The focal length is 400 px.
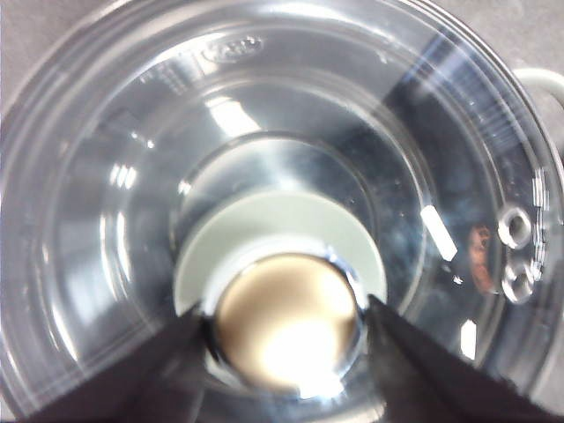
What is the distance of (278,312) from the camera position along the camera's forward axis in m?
0.103

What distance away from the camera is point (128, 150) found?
0.201m

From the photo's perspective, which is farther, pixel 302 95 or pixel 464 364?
pixel 302 95

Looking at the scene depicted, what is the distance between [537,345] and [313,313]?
13.1 cm

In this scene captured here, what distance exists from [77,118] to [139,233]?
0.086 metres

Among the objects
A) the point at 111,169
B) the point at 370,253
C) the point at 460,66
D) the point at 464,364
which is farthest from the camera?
the point at 111,169

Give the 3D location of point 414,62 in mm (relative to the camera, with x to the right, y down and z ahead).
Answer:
(52, -64, 172)

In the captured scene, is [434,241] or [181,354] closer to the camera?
[181,354]

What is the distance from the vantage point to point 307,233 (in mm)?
126

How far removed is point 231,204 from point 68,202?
96 millimetres

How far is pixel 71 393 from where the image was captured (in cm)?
7.1

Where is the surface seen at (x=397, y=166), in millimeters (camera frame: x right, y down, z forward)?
(66, -28, 251)

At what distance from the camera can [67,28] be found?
0.924 feet

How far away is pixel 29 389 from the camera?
0.165m

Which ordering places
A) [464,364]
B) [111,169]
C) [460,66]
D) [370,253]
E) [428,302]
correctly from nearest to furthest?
1. [464,364]
2. [370,253]
3. [460,66]
4. [111,169]
5. [428,302]

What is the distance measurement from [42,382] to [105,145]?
105mm

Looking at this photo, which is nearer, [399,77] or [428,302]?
[399,77]

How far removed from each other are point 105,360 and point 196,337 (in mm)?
126

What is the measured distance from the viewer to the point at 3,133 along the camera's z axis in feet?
0.495

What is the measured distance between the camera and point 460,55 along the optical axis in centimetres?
16.3

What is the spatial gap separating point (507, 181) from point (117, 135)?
0.176 meters

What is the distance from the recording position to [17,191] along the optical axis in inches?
6.23

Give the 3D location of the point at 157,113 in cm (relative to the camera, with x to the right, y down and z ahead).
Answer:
(-6.7, -4.8, 19.7)
